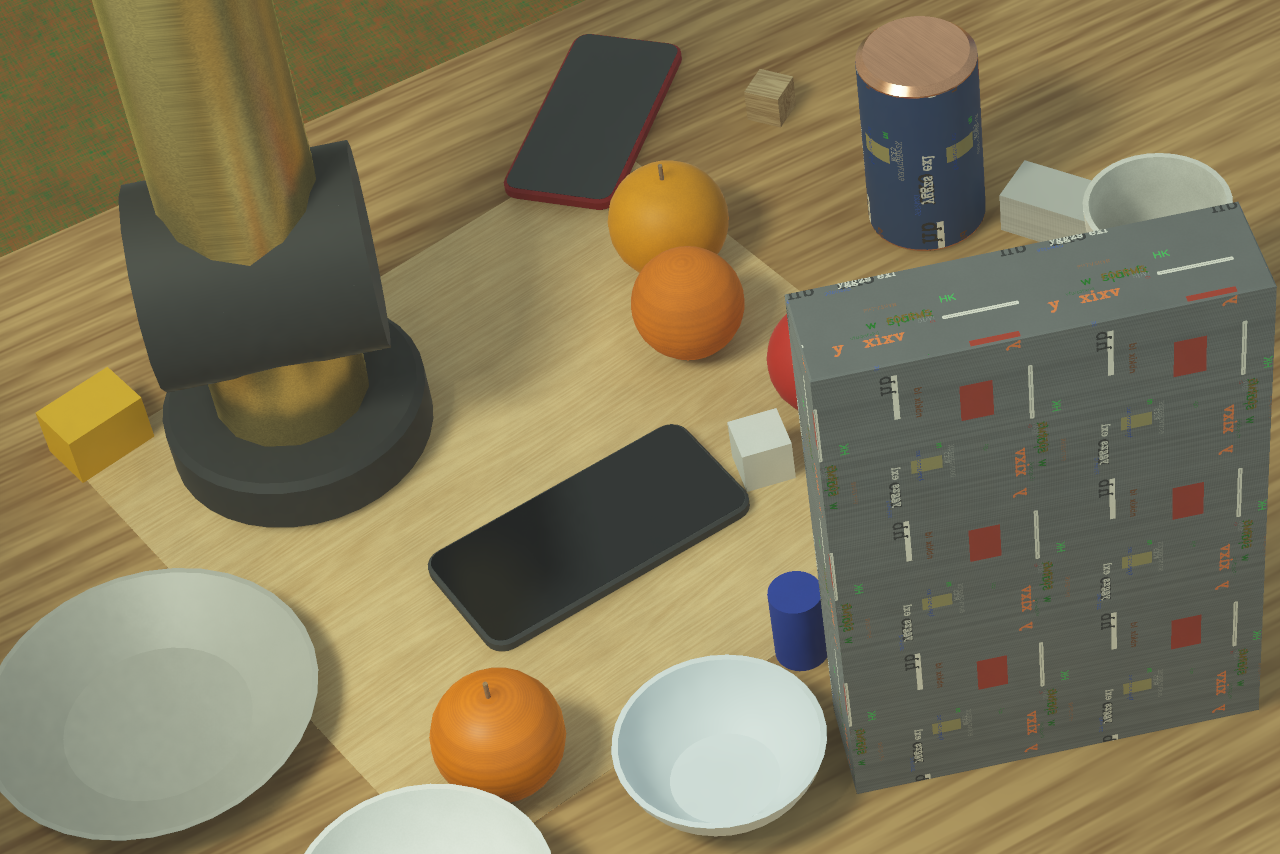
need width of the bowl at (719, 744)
10 centimetres
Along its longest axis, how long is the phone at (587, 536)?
16 centimetres
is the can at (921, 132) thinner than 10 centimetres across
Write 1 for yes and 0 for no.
1
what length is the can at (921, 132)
13 centimetres
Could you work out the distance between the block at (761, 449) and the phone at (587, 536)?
10 centimetres
